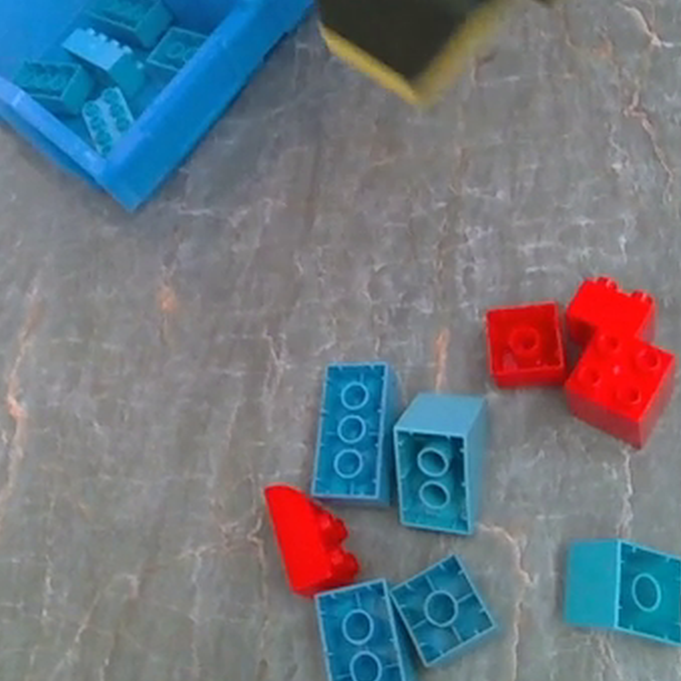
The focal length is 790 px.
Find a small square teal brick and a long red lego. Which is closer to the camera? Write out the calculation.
Small square teal brick: pixel (129, 15), depth ≈ 57.7 cm
Long red lego: pixel (312, 535), depth ≈ 33.6 cm
Compare the depths: 33.6 < 57.7
Answer: long red lego
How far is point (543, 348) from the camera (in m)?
0.35
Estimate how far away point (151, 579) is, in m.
0.39
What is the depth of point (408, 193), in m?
0.44
